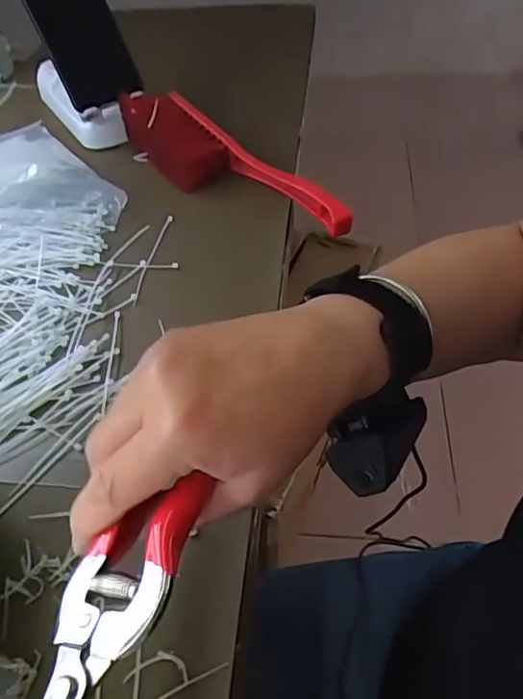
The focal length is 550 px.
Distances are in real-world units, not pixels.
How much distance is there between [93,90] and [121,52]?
4.9 cm

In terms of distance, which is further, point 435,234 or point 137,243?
point 435,234

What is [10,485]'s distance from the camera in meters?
0.35

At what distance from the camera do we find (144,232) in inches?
19.85

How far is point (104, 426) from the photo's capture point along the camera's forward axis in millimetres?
221

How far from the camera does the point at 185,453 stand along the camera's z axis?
198 mm

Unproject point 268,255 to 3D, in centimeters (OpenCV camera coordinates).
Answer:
(0.7, -9.3, 54.2)

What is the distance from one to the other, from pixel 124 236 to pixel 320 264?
637 millimetres

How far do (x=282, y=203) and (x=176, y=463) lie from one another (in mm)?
388

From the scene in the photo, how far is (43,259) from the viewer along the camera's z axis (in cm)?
48.2

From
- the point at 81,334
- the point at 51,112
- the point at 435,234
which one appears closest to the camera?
the point at 81,334

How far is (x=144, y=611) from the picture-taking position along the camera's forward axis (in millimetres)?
187

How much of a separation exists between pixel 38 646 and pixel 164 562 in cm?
15.4

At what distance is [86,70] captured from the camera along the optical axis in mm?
561

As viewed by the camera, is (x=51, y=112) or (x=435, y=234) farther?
(x=435, y=234)

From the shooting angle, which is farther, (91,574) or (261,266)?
(261,266)

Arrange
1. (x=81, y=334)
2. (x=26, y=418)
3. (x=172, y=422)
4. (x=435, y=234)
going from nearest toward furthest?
(x=172, y=422) → (x=26, y=418) → (x=81, y=334) → (x=435, y=234)

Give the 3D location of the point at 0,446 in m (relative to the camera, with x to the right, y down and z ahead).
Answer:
(-0.178, 0.066, 0.372)

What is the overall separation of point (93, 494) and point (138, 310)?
26.4 centimetres

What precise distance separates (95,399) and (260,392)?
22.2cm

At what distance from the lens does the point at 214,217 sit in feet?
1.72

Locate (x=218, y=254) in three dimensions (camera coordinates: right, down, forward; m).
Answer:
(-0.041, -0.092, 0.527)

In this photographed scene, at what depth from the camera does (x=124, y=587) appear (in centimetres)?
19.6
